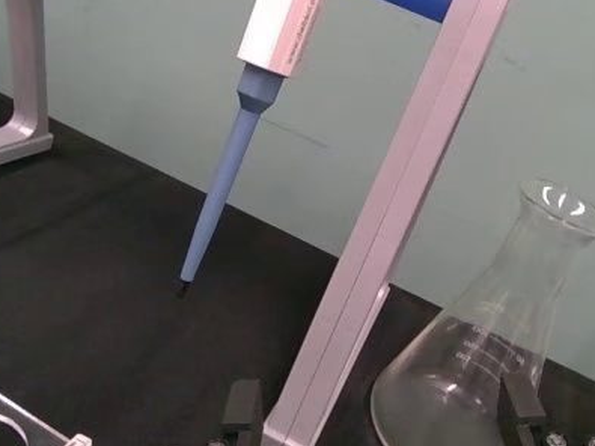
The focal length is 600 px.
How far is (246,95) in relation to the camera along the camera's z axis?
24.2 centimetres

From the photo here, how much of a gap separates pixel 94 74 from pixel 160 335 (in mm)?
576

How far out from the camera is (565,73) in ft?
1.859

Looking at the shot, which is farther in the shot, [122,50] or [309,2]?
[122,50]

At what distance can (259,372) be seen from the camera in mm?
331

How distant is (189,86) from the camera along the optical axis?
29.76 inches

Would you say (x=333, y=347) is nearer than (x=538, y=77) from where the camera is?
Yes

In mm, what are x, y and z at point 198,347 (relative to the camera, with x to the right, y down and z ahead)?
(-54, 68, 335)

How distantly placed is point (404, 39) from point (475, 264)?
0.872 feet

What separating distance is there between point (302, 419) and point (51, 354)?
127mm

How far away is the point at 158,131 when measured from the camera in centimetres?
80.1

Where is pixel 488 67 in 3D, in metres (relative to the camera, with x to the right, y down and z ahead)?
(0.199, -0.162, 0.595)

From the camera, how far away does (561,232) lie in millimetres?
241

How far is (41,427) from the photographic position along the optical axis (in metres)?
0.186

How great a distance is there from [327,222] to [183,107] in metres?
0.238

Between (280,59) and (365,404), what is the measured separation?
7.73 inches

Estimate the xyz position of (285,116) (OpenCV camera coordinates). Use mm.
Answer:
(-14, -129, 718)

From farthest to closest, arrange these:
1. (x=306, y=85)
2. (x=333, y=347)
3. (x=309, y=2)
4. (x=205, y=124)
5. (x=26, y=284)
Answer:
(x=205, y=124)
(x=306, y=85)
(x=26, y=284)
(x=333, y=347)
(x=309, y=2)

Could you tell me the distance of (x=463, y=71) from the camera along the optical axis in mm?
233

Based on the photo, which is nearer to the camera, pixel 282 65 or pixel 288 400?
pixel 282 65

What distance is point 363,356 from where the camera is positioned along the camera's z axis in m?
0.366

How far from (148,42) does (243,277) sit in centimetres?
46.9

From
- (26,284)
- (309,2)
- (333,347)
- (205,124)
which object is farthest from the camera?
(205,124)
